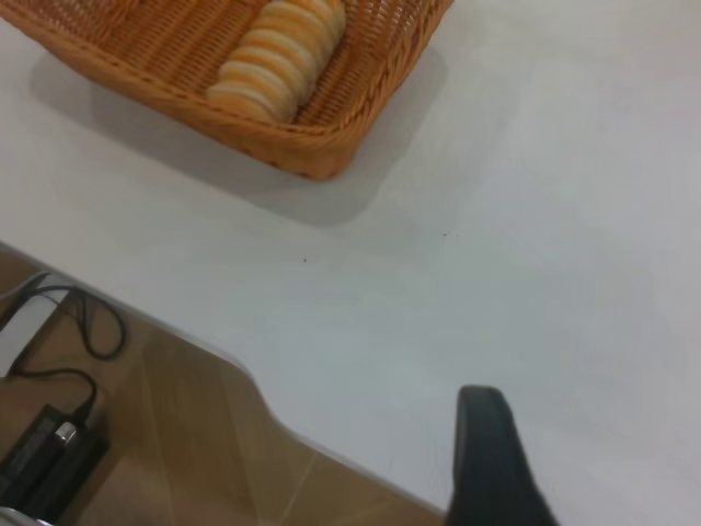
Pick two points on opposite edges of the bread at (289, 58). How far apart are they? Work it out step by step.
True size: about 6.1 cm
Edge pixels: (246, 33), (318, 76)
Size in pixels = sqrt((318 - 246)^2 + (76 - 33)^2) = 84 px
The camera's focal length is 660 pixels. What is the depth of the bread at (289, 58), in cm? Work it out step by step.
Depth = focal length * true size / size in pixels = 660 * 6.1 / 84 = 47.9 cm
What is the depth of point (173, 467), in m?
1.187
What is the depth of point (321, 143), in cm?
40.0
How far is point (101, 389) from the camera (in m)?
1.247
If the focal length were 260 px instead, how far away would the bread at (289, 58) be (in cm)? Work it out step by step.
Depth = focal length * true size / size in pixels = 260 * 6.1 / 84 = 18.9 cm
